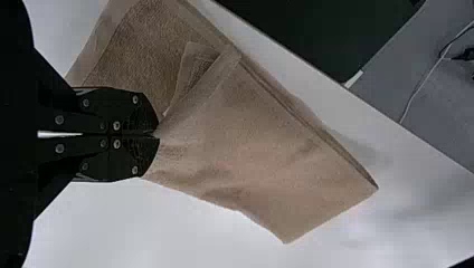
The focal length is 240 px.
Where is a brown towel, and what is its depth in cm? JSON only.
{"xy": [229, 169], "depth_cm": 32.1}
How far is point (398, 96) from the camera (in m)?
1.25
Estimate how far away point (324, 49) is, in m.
0.73
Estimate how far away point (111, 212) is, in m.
0.40
